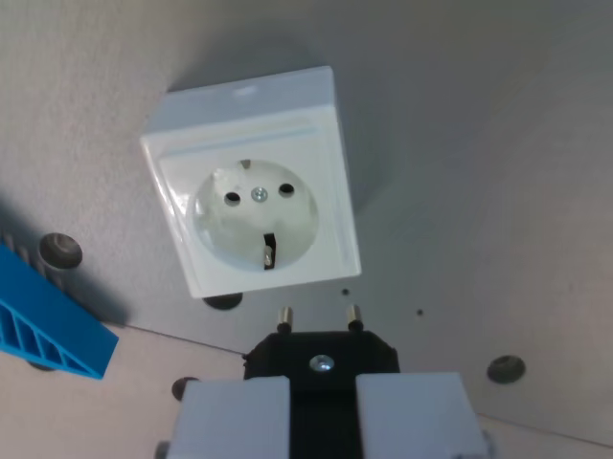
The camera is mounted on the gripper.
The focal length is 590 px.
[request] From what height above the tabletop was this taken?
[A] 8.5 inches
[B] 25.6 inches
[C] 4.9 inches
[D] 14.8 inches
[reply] [A] 8.5 inches
